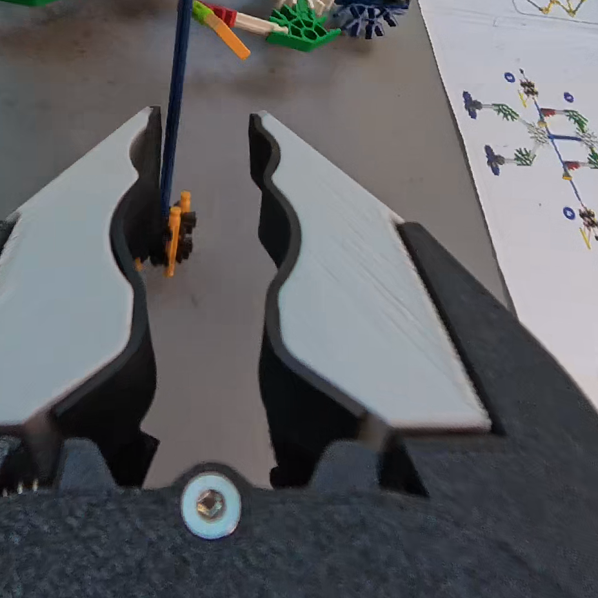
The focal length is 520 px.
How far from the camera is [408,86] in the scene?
25.5 centimetres

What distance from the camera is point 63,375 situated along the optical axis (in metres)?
0.07

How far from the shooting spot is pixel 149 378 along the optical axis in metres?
0.08

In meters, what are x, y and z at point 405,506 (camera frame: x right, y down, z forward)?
(0.010, 0.019, 0.061)

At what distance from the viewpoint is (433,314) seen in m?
0.09

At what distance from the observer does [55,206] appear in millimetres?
91

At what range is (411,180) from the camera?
0.797 feet

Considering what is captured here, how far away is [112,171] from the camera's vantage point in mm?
101

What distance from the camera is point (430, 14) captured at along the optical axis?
0.27 meters

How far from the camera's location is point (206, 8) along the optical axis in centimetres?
17.5

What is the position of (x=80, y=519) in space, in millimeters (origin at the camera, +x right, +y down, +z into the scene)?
(-22, 21, 55)
